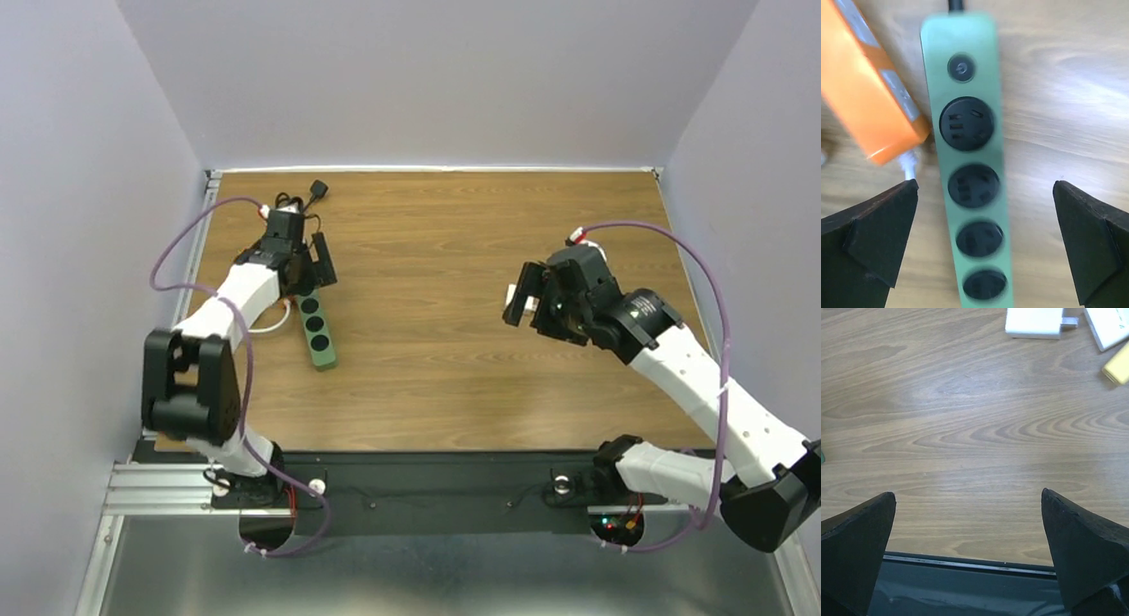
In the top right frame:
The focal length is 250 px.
the orange bar at 859,83 depth (from camera) (centimetres): 14.5
the power strip at 971,160 left-right offset (centimetres; count left as positive): 1.1
the orange bar at 859,83 side relative to gripper (left/right): left
